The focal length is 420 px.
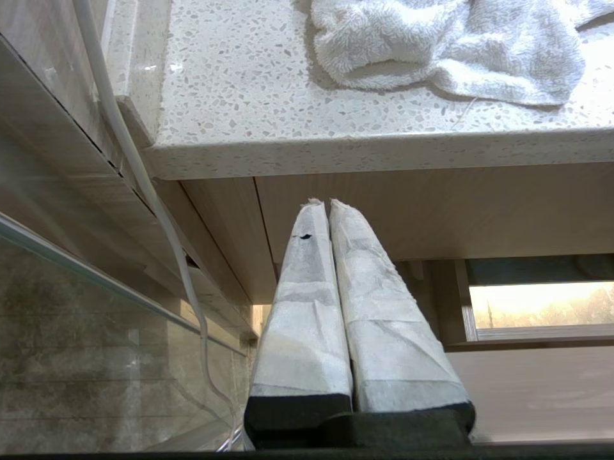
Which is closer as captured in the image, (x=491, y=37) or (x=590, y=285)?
(x=491, y=37)

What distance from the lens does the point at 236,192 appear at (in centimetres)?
31.8

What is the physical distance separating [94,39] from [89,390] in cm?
86.9

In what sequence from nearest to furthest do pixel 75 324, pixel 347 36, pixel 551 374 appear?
pixel 347 36
pixel 551 374
pixel 75 324

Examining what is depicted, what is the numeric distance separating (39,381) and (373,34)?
964 mm

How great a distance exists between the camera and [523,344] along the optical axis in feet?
2.305

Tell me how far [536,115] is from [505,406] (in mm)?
625

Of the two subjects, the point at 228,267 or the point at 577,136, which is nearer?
the point at 577,136

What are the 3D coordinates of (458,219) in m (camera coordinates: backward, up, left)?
(-0.402, 0.010, -0.146)

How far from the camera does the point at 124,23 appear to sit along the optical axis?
19.2cm

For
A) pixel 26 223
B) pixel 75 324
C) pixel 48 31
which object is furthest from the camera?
pixel 75 324

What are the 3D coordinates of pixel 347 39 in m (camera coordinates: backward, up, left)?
(-0.204, 0.094, -0.020)

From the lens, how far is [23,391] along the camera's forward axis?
0.821 meters

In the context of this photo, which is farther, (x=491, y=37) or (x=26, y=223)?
(x=491, y=37)

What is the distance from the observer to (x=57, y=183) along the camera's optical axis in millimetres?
197

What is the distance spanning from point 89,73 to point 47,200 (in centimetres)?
6.6

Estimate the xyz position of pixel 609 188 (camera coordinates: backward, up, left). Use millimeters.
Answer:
(-353, 35, -255)

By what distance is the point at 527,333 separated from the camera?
61.3cm

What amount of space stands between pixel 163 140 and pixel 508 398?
0.721 m

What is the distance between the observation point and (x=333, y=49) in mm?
208

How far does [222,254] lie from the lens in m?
0.458

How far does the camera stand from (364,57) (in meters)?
0.209

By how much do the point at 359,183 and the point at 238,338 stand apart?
49.7cm
